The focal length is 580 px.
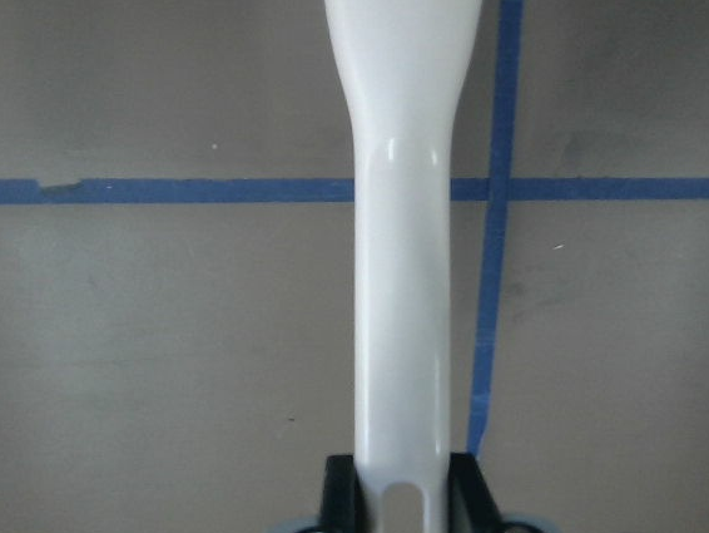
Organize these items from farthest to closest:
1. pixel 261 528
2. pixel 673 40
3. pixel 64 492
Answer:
pixel 261 528 > pixel 64 492 > pixel 673 40

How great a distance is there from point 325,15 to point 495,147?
0.289 feet

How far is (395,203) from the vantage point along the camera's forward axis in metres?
0.138

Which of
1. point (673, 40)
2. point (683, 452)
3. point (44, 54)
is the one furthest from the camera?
point (683, 452)

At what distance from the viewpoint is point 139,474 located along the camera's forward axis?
271mm

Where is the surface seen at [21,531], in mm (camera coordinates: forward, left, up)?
(271, 158, -125)

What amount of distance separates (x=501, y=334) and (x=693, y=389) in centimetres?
11.4

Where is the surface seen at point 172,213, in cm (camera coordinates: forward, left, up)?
(24.0, 7.5, 2.2)

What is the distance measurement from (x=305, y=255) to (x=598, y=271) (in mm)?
138

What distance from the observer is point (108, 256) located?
24.1 cm

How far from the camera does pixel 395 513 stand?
0.154 meters

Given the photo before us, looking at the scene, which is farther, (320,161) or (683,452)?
(683,452)

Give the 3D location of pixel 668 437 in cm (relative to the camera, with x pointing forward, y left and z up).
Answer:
(30.7, -16.7, -9.1)

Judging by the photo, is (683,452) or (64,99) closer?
(64,99)

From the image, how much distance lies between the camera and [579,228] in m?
0.266

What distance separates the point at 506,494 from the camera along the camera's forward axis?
303 millimetres

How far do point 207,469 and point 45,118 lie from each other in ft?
0.554

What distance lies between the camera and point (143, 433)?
0.266 meters

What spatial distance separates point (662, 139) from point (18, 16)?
10.44 inches

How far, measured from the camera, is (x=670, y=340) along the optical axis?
29.0 centimetres

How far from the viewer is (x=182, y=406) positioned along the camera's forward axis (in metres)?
0.265

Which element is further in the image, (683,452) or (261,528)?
(683,452)

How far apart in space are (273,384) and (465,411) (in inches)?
3.75
